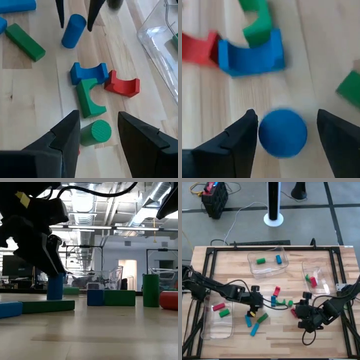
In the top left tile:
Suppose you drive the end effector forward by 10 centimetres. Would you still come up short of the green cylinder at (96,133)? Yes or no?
No
